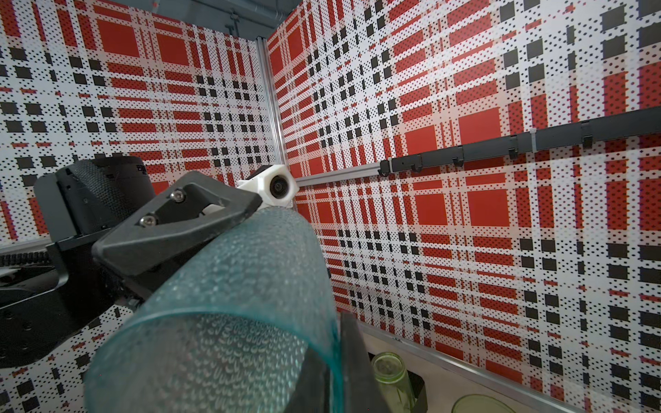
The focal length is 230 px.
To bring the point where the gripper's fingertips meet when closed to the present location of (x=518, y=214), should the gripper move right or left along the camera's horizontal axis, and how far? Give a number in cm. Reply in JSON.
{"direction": "right", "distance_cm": 35.1}

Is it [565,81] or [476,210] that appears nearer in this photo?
[565,81]

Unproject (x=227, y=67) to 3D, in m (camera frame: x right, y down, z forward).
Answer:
(-0.361, -0.435, 0.794)

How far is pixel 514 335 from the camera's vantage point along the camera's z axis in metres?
0.49

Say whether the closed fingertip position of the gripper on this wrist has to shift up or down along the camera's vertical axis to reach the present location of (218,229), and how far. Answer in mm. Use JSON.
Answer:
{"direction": "up", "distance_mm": 38}

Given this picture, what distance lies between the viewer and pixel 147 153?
24.77 inches

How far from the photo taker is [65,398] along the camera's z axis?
0.51 meters

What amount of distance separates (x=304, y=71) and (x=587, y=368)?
3.029ft

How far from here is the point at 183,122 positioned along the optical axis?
0.69 m

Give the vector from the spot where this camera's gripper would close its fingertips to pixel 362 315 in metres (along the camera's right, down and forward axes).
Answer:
(0.101, 0.306, 0.696)

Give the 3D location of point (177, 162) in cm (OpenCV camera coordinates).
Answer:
(-45.5, -11.2, 67.6)

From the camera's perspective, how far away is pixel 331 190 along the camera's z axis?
754mm

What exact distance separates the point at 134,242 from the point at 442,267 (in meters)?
0.59

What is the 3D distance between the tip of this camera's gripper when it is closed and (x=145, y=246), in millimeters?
108

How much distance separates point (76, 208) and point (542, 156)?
608 millimetres

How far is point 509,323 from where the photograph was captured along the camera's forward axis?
1.616 ft

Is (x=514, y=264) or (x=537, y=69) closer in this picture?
(x=537, y=69)

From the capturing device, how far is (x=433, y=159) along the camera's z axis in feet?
1.57

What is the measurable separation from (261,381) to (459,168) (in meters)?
0.51

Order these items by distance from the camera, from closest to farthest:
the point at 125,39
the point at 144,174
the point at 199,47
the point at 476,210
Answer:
the point at 144,174 < the point at 476,210 < the point at 125,39 < the point at 199,47

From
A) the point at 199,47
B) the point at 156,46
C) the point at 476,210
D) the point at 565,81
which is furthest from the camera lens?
the point at 199,47

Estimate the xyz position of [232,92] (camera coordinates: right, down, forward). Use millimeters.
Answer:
(-347, -359, 800)

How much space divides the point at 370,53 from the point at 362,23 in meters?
0.07

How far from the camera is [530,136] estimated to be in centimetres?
36.8

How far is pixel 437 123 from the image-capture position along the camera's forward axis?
1.623 feet

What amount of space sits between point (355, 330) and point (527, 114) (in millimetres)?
486

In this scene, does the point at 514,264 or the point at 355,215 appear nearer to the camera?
the point at 514,264
